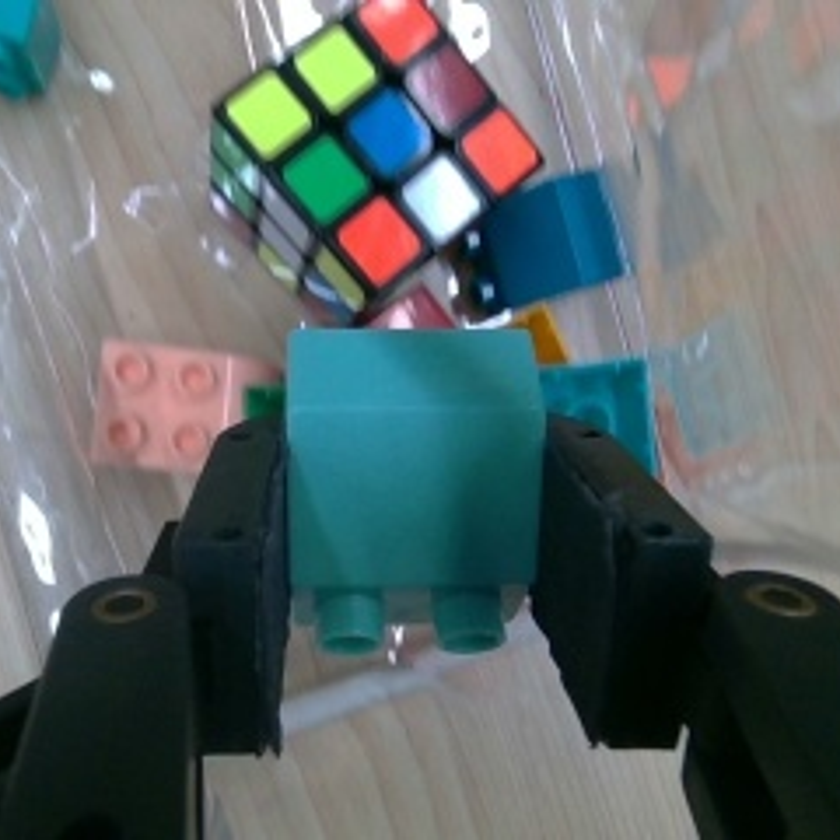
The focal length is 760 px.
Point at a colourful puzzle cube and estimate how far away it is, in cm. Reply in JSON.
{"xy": [376, 148], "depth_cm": 16.9}
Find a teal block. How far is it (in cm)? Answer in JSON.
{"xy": [596, 393], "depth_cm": 19.1}
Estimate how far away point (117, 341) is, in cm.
19.5
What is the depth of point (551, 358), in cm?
21.2
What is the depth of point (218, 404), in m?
0.20
